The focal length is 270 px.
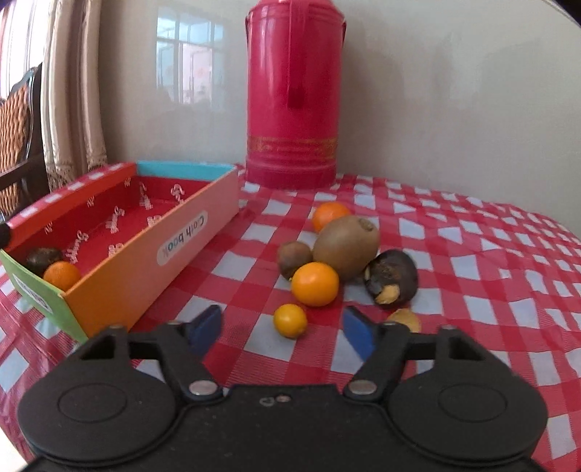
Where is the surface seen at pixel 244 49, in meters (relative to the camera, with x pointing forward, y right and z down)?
(0.421, -0.079, -0.385)

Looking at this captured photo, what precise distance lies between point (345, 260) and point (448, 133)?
40.2cm

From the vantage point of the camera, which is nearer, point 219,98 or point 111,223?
point 111,223

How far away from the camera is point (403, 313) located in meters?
0.155

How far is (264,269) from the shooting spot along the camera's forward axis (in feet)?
0.749

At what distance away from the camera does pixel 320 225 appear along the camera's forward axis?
0.862 feet

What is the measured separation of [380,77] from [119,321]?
1.671ft

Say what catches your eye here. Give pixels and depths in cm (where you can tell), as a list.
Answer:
- small yellow-orange fruit (290, 320): 15.8 cm
- dark brown fruit (43, 258)
- long cardboard box (119, 254): 14.0 cm
- tall red thermos (294, 91): 30.1 cm
- dark split fruit (391, 278): 18.4 cm
- red-checked worktop (472, 276): 21.9 cm

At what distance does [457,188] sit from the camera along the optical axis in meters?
0.445

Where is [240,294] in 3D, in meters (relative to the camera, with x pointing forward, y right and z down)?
(0.201, -0.034, 0.036)

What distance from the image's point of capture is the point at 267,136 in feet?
1.176

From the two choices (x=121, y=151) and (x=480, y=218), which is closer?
(x=480, y=218)

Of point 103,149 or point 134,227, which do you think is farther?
point 103,149

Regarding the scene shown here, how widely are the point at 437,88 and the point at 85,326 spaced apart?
0.567 meters

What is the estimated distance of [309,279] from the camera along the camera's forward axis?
178 millimetres

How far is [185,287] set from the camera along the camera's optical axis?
0.668 feet

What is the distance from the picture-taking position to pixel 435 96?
37.6 centimetres

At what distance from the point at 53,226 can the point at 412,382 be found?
1.069 ft
